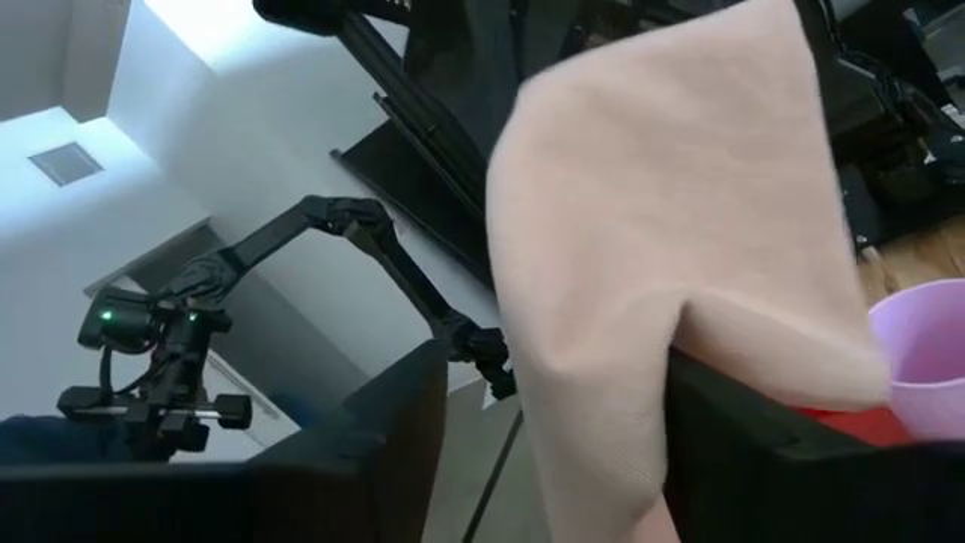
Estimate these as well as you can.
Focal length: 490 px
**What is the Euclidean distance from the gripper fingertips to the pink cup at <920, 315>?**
13.2 inches

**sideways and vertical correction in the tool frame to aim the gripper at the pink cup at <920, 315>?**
right: 10.5 inches and down: 3.1 inches

